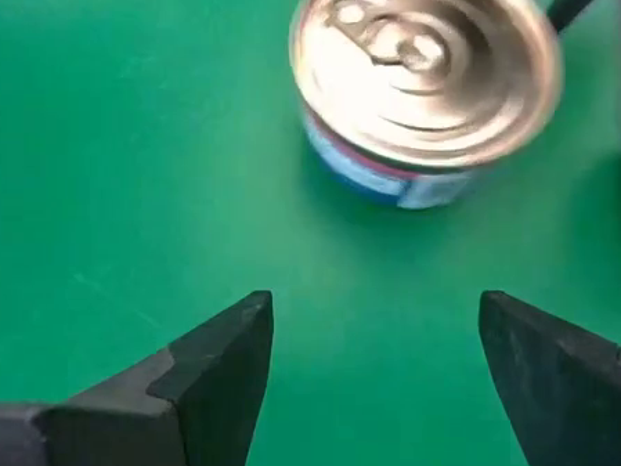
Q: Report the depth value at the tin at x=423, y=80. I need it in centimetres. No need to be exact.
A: 14 centimetres.
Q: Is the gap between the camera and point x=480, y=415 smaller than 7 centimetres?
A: No.
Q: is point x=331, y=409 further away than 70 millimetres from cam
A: Yes.
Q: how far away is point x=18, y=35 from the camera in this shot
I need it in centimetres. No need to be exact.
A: 19 centimetres.
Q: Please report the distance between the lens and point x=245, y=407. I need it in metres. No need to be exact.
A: 0.09 metres.
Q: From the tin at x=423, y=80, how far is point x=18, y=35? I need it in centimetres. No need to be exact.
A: 17 centimetres.
